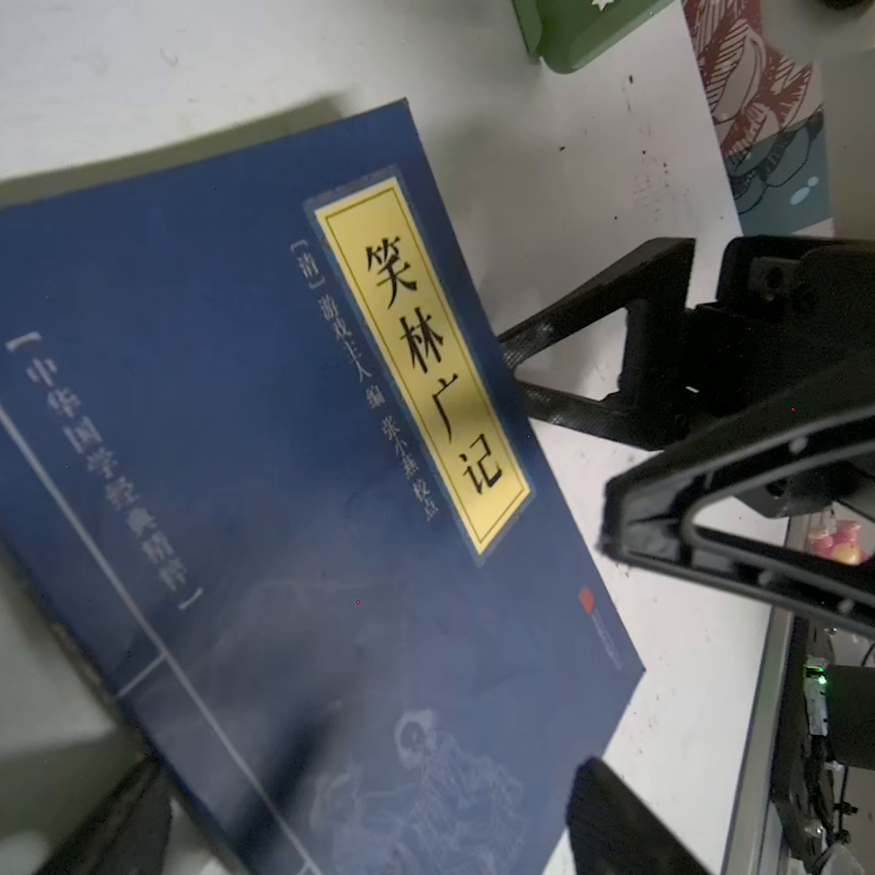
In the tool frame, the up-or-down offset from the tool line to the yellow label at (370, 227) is 7.8 centimetres up.
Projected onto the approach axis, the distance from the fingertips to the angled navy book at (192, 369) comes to 3.3 centimetres.
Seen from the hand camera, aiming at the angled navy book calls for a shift up.
